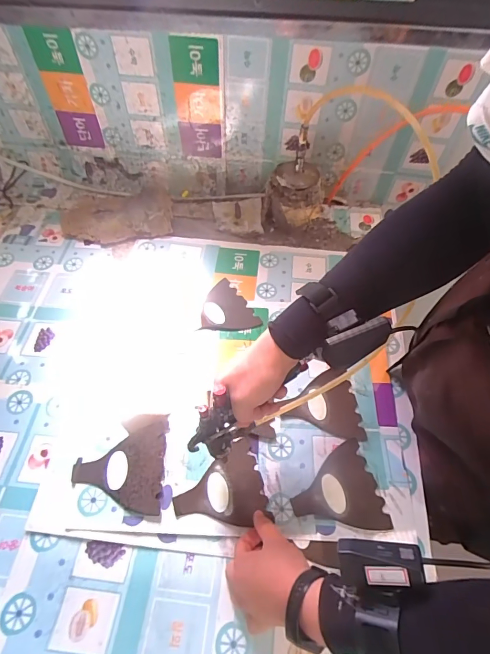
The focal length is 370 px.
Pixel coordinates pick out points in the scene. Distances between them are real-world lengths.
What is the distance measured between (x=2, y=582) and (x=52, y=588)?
0.063m

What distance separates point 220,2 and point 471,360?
61.0 cm

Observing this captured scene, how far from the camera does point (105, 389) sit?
0.588m

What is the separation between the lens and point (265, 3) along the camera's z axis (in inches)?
21.49

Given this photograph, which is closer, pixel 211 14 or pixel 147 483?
pixel 147 483

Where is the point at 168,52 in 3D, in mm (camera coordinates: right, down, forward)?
(-126, -452, 612)

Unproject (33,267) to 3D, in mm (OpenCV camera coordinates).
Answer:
(-413, -117, 723)

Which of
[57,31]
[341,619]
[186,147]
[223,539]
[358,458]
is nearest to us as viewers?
[341,619]

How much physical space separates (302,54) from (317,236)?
311 mm

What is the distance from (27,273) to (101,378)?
28.8 centimetres

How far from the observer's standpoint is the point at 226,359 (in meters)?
0.618

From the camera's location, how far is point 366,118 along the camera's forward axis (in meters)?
0.684

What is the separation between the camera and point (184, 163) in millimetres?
781

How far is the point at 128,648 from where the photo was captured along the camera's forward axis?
0.420 m

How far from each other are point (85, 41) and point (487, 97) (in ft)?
2.083

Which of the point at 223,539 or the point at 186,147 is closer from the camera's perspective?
the point at 223,539

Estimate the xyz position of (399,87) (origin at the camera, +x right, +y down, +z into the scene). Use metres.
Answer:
(0.267, -0.413, 0.636)

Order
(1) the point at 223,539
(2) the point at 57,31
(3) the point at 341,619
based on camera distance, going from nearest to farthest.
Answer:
(3) the point at 341,619 → (1) the point at 223,539 → (2) the point at 57,31

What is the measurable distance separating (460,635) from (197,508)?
316mm

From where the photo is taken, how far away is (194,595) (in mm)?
453

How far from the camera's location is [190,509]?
0.494 m

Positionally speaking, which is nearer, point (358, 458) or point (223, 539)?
point (223, 539)

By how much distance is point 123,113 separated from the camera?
705 millimetres
